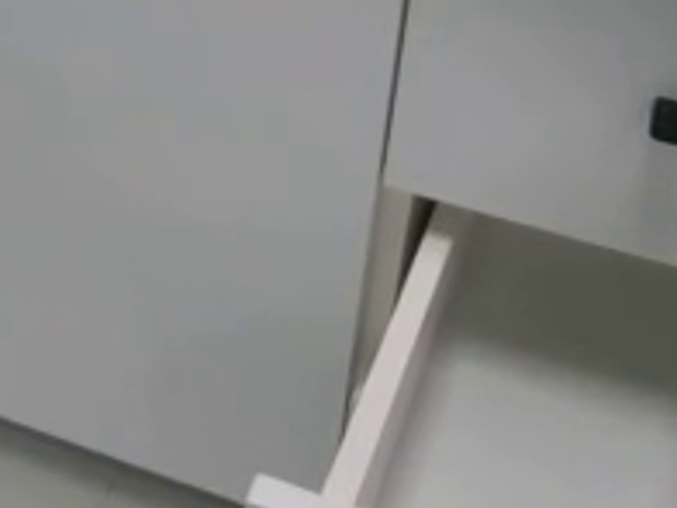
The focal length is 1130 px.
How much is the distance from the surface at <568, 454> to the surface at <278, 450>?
about 25.0 centimeters
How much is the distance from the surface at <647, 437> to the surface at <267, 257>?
about 28.9 centimeters
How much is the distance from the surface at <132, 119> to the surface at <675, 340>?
about 42.7 centimeters
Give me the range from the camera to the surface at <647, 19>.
about 56.5 centimeters
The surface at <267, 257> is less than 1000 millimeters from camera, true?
yes
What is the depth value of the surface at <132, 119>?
about 71.0 centimeters
